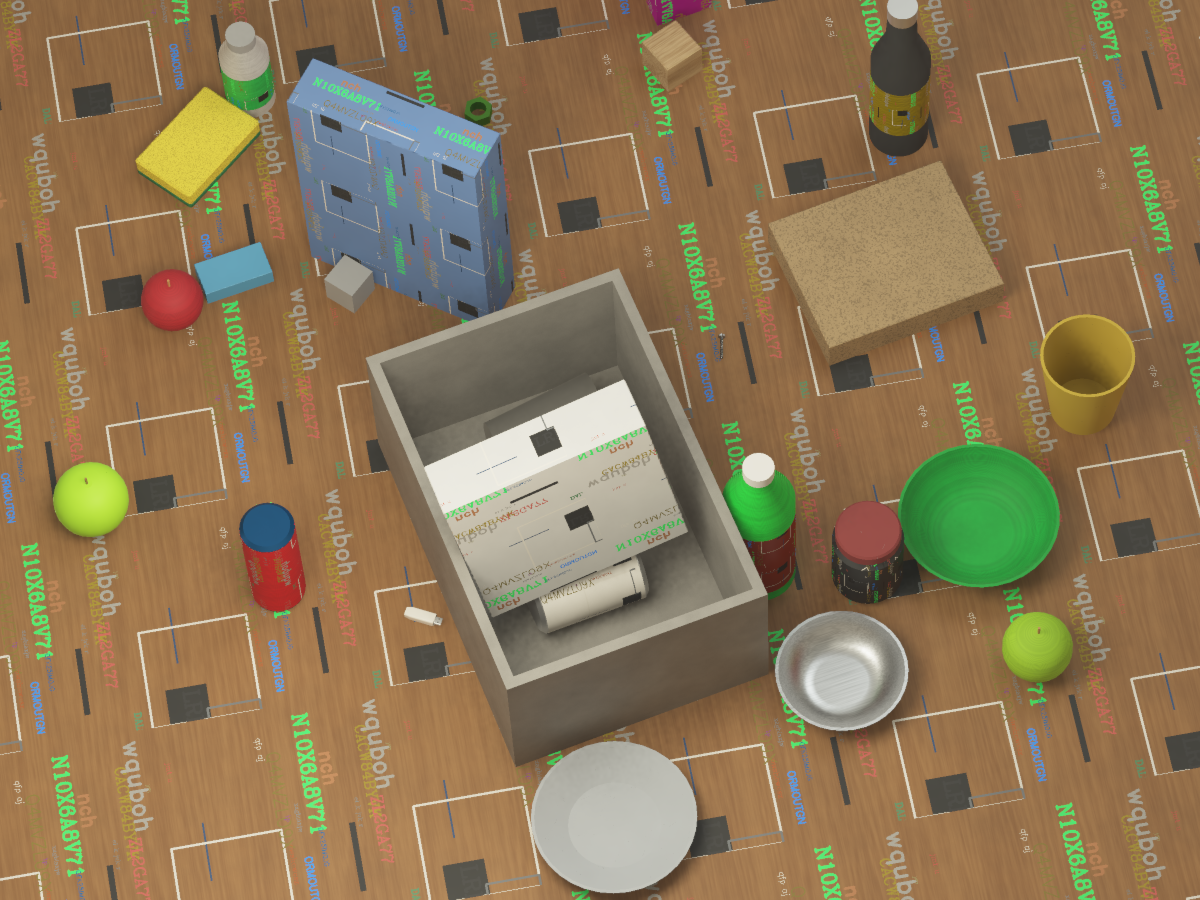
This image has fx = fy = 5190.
Operator: The box at pixel (885, 262) — depth? Use a full sentence.
Robot: The z-distance from the camera to the box at pixel (885, 262) is 16.9 ft.
Operator: Is the bottle at pixel (765, 520) at less than 10 ft from the camera?
Robot: No
Operator: Along the viewing direction, how far away is the block at pixel (349, 284)? Use a full sentence.
Robot: The range from the camera to the block at pixel (349, 284) is 16.9 ft.
